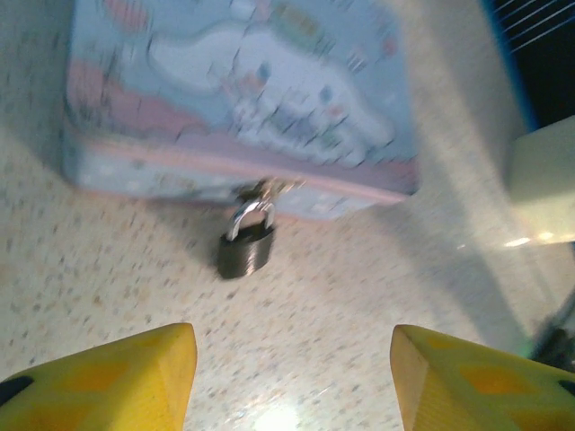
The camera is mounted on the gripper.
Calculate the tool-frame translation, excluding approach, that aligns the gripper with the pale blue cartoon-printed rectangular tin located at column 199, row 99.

It's 1.4 in to the left and 2.0 in up.

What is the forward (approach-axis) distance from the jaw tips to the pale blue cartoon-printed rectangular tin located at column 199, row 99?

2.7 in or so.

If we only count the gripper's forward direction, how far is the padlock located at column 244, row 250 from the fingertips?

3.4 in or so.

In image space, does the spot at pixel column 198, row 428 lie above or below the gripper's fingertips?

The spot at pixel column 198, row 428 appears below the gripper's fingertips in the photo.

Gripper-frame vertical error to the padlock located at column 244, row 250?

The gripper's vertical error to the padlock located at column 244, row 250, expressed in its own frame, is 1.1 in down.

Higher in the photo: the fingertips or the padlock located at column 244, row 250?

In the photo, the padlock located at column 244, row 250 appears higher than the fingertips.

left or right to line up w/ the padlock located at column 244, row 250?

The answer is left.

